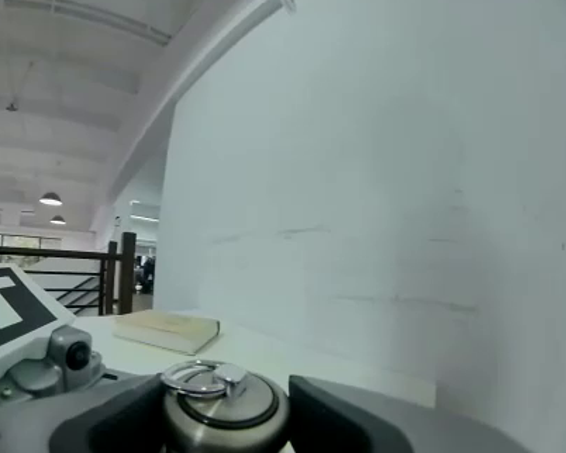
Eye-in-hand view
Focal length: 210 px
The surface at [237, 328] is it farther from camera than the surface at [242, 224]? Yes or no?
Answer: No.
how much behind the surface at [155, 135] is the surface at [64, 166]
I need it in mm. A rough figure will do.
Answer: 1469 mm.
Depth estimate for the surface at [358, 384], please. I need it in mm. A rough figure will do.
Answer: 308 mm.
Is the surface at [389, 387] farther from the camera than the surface at [100, 139]? Yes or no?
Answer: No.
Let me check the distance from the surface at [237, 328] to the surface at [155, 135]. I need it in mm. A rough figure will do.
Answer: 2046 mm.
